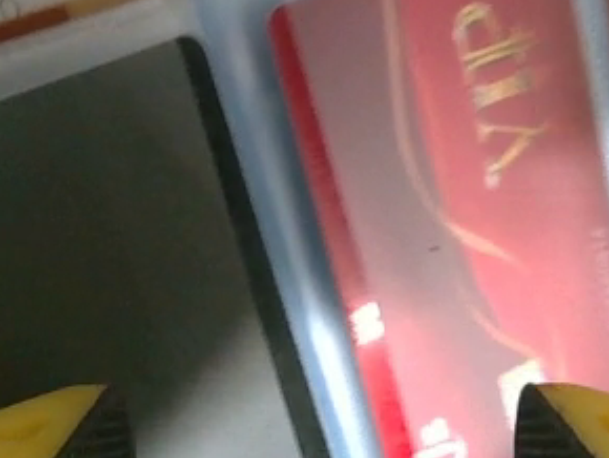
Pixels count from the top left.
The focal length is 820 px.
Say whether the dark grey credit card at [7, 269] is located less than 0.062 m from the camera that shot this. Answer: nope
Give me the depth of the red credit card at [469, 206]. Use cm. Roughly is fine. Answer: 13 cm
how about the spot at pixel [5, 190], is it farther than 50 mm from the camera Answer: yep
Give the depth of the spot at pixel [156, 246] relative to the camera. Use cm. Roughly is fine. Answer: 11 cm
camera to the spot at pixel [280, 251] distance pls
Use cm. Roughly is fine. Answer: 12 cm
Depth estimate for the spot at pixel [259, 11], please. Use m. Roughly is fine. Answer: 0.11 m
